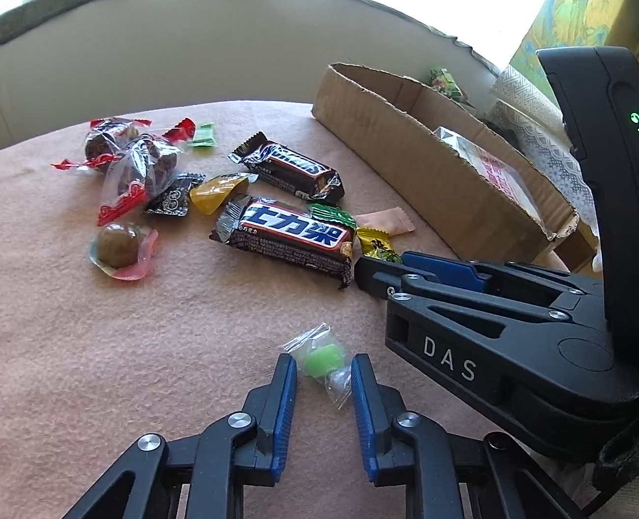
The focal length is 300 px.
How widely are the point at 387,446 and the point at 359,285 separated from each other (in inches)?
3.90

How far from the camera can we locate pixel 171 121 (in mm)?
234

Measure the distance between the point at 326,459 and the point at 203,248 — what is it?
0.120 metres

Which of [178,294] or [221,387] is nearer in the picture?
[221,387]

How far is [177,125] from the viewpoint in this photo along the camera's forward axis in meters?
0.167

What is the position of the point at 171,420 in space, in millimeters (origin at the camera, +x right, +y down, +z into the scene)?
(-58, 61, 94)

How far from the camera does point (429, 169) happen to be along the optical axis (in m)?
0.198

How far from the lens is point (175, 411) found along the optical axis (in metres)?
0.097

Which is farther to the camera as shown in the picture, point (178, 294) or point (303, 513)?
point (178, 294)

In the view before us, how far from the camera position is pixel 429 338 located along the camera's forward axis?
0.079 metres

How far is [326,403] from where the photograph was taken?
115 millimetres

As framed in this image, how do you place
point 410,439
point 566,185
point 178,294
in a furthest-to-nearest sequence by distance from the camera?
point 566,185
point 178,294
point 410,439

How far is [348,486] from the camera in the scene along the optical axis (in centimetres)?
9.3

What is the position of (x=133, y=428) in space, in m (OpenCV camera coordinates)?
(-0.072, 0.063, 0.086)

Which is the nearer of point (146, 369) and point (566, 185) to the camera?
point (146, 369)

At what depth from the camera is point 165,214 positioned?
15.3 centimetres

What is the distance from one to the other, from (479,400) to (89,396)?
139 mm

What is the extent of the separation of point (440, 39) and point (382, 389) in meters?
0.979

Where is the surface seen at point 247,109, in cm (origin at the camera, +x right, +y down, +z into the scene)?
(-7.2, -15.4, 27.4)

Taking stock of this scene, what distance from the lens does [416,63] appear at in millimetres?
728

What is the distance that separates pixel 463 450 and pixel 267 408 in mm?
57

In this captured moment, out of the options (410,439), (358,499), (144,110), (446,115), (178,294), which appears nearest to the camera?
(410,439)

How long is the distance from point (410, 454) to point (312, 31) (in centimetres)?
77.3
